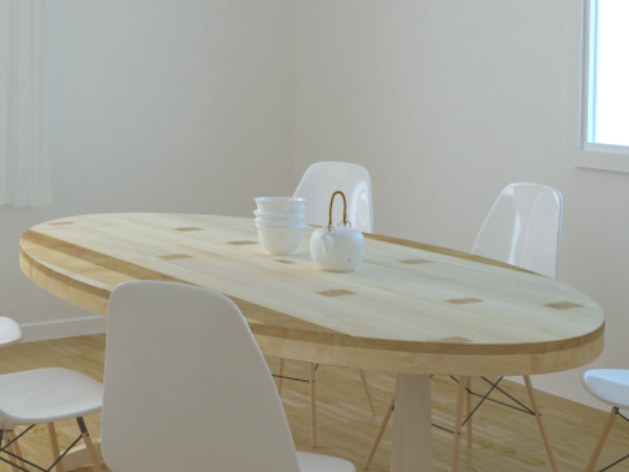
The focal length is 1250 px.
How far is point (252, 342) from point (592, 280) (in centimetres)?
283

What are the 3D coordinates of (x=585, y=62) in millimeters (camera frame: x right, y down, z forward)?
(1019, -649, 4679)

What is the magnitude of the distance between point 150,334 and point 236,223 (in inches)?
78.2

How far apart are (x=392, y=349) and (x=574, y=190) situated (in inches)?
94.2

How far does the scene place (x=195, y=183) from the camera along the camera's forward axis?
19.8 feet

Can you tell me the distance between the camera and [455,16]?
528 centimetres

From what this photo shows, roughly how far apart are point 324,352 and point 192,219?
1735 mm

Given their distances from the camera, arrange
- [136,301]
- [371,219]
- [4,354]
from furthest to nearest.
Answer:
[4,354]
[371,219]
[136,301]

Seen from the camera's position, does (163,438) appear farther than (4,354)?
No

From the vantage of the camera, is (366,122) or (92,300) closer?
(92,300)

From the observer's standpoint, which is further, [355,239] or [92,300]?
[355,239]

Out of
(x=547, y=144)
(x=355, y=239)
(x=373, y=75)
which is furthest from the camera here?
(x=373, y=75)

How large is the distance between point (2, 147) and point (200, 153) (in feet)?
3.47

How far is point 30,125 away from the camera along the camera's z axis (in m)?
5.43

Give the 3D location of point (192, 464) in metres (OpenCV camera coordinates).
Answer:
(-0.22, 0.41, 2.34)

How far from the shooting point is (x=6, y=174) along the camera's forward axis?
5.33 metres

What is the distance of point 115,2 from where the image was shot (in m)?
5.65

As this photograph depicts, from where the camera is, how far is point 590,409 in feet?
15.8

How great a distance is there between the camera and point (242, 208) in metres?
6.20

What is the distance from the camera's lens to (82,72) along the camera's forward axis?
5605 mm

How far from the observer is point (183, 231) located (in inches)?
159

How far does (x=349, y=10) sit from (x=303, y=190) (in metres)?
1.47

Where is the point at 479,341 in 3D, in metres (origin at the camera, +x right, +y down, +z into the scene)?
(0.34, 0.21, 2.62)
